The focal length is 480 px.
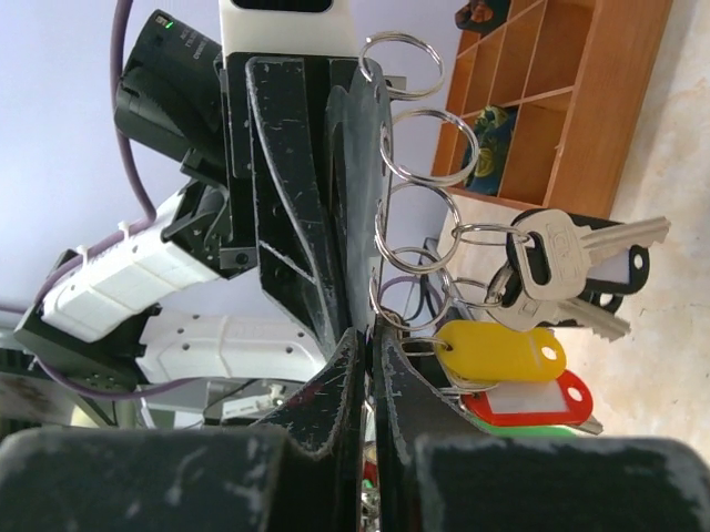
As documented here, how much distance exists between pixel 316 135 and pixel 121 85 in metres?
0.13

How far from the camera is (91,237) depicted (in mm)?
730

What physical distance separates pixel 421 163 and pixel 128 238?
0.45 meters

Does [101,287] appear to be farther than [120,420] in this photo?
No

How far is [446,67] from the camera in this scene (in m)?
0.66

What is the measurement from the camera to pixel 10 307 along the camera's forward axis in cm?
76.3

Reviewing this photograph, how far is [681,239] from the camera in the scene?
0.855 ft

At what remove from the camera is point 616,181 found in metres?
0.32

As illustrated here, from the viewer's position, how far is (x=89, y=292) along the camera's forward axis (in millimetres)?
401

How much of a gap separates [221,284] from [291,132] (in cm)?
63.3

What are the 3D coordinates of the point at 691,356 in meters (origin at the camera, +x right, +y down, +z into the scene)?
(0.178, 0.048, 0.240)

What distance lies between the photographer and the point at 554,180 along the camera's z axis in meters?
0.32

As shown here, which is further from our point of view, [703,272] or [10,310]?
[10,310]

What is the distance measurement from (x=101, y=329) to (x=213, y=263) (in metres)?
0.16

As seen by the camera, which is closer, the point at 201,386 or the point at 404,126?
the point at 404,126

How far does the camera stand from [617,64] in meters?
0.30

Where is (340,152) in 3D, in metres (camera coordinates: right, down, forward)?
(-0.005, -0.042, 0.178)

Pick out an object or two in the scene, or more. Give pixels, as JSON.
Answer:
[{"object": "keys", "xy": [569, 249]}]
